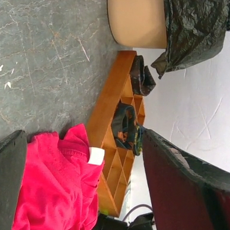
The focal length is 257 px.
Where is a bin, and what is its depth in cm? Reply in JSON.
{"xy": [135, 3], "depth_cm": 55.8}
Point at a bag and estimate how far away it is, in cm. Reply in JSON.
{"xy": [195, 12], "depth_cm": 49.9}
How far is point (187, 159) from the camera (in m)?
0.098
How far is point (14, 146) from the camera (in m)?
0.123
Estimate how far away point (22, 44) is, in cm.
33.0
